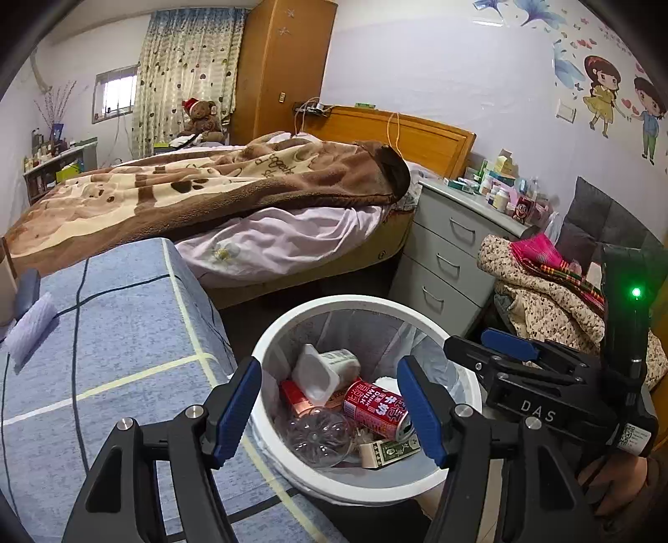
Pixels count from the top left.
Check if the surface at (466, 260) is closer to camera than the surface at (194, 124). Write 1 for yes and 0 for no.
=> 1
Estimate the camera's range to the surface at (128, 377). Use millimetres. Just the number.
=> 181
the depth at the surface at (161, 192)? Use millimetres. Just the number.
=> 674
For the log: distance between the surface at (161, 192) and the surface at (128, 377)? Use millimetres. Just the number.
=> 746
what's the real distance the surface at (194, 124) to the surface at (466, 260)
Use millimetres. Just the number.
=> 2491
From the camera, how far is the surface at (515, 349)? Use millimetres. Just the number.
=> 173
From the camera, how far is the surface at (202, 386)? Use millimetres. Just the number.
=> 199
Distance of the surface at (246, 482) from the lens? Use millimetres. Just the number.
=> 144
